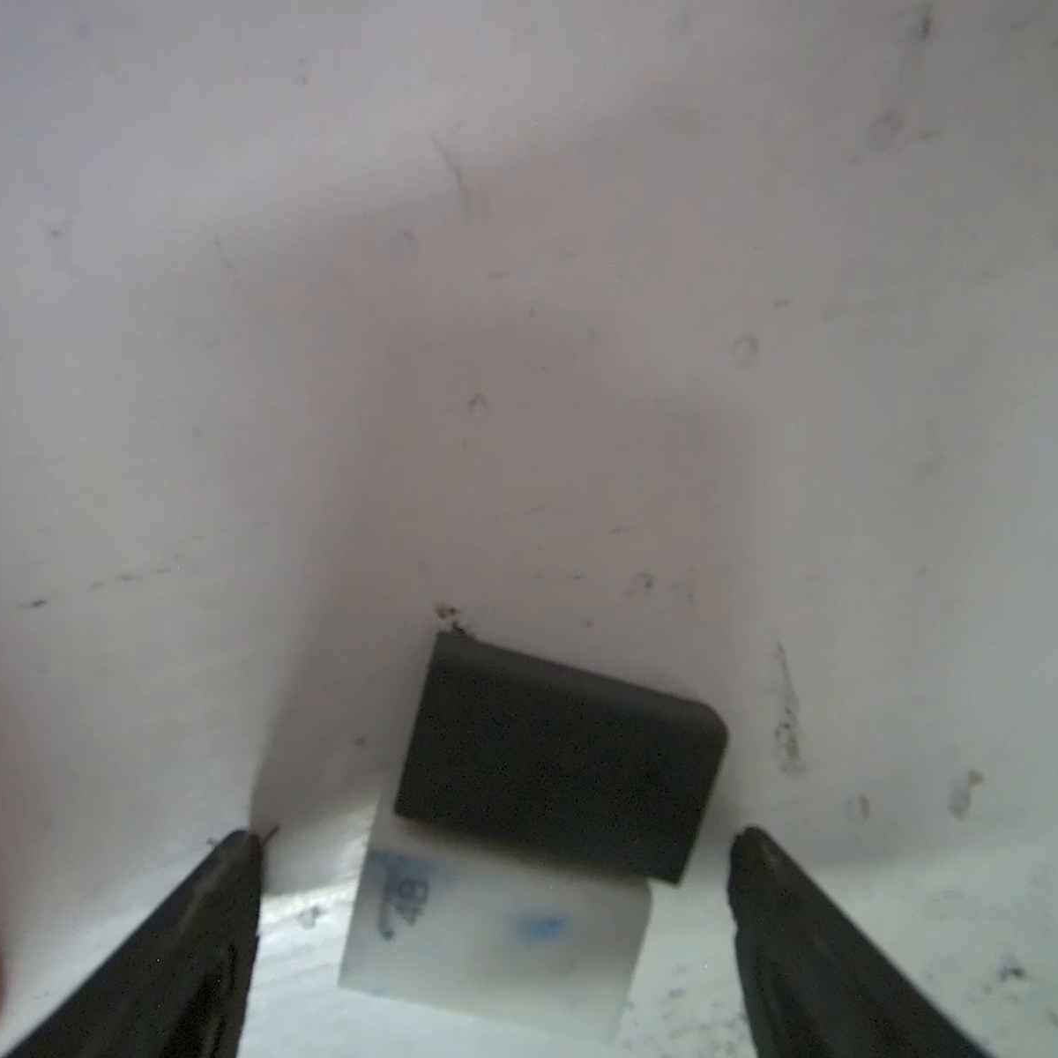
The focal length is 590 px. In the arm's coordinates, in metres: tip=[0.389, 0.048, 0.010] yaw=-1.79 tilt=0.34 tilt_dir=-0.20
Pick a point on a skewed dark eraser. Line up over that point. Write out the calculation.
Skewed dark eraser: at (564, 762)
Where the gripper would land: (500, 863)
Error right in the picture ≈ 0.009 m
Error up in the picture ≈ 0.017 m
Picture right, in the arm's axes = (cos(yaw), sin(yaw)) = (cos(-1.79), sin(-1.79)) = (-0.217, -0.976)
Picture up, in the arm's axes = (-sin(yaw), cos(yaw)) = (0.976, -0.217)
Move = error right × picture right + error up × picture up = 0.009 × (-0.217, -0.976) + 0.017 × (0.976, -0.217) = (0.015, -0.012) m
New position = tip + move = (0.389, 0.048) + (0.015, -0.012) = (0.404, 0.036) m
Distance to move = √(0.015² + (-0.012)²) = 0.019 m
Lined up already (within 0.02 m)? 0.019 < 0.02, so yes
